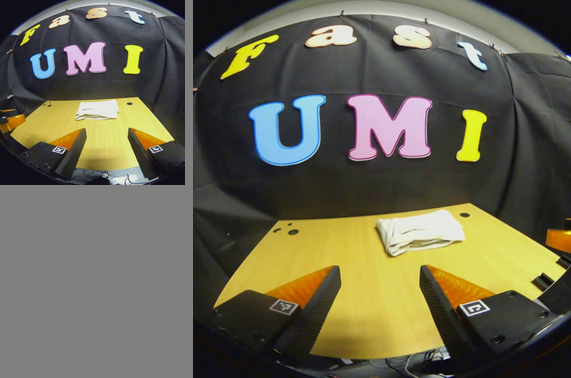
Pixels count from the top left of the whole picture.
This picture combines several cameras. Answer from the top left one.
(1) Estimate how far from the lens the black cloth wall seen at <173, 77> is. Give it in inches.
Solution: 18.4
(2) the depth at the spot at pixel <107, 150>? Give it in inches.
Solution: 11.9
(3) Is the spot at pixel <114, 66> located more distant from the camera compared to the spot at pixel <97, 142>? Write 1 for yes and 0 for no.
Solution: 1
